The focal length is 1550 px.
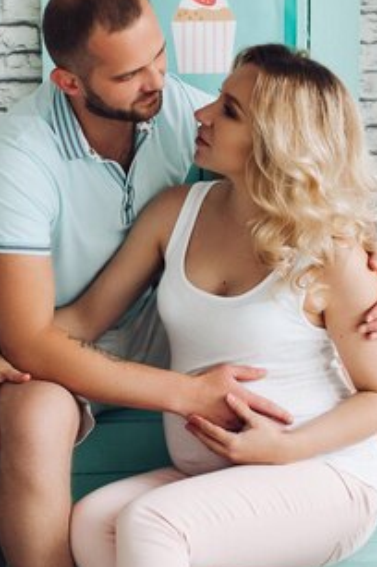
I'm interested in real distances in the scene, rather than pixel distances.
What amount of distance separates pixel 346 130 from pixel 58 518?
78 centimetres

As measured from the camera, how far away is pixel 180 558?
2.31 meters

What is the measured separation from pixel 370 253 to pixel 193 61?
0.70 m

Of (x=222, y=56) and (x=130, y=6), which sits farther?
(x=222, y=56)

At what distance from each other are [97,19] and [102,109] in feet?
0.53

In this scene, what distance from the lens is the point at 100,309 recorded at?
2.70 m

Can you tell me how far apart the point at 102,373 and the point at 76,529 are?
258 mm

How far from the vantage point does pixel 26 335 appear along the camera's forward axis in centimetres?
255

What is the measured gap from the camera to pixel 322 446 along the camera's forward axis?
8.09 feet

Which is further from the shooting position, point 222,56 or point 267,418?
point 222,56

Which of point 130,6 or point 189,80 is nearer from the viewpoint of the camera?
point 130,6

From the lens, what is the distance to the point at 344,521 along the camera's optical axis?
247cm

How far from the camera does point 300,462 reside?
2.47 metres

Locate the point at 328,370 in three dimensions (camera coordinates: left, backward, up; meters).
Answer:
(-0.23, -2.55, -0.14)

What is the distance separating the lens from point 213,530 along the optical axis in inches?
93.1

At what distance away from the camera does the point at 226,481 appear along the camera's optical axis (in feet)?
7.94

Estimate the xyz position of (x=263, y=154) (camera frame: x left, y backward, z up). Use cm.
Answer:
(-12, -244, 20)

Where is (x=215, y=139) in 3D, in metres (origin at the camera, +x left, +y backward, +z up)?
(-0.04, -2.50, 0.23)

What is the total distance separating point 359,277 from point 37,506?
0.63 metres

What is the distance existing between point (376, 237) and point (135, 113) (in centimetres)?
45

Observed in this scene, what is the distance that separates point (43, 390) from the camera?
2.52m
